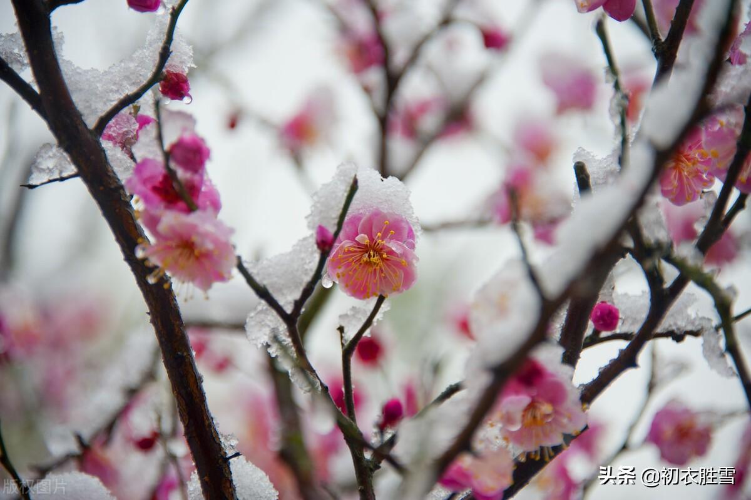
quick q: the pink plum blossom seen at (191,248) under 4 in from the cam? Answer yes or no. no
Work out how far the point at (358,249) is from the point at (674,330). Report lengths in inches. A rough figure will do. 4
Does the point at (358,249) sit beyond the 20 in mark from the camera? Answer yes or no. no
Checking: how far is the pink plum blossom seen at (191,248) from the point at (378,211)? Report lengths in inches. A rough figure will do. 2
